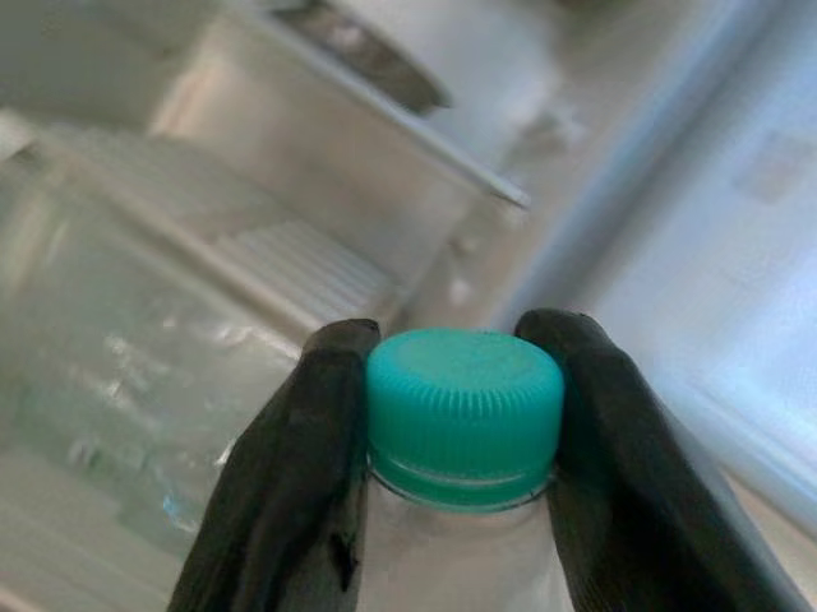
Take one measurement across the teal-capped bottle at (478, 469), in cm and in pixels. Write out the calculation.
Actual size ≈ 2.6 cm
Endpoints: (372, 469), (550, 469)
Apparent size = 550 - 372 = 178 px
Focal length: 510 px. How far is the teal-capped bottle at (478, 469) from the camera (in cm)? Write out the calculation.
Distance = focal length · actual size / apparent size = 510 · 2.6 / 178 = 7.4 cm
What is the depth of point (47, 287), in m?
0.40
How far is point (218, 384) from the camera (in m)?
0.39
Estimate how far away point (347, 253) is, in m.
0.58
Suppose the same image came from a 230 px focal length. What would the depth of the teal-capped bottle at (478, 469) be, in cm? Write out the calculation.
Distance = focal length · actual size / apparent size = 230 · 2.6 / 178 = 3.4 cm
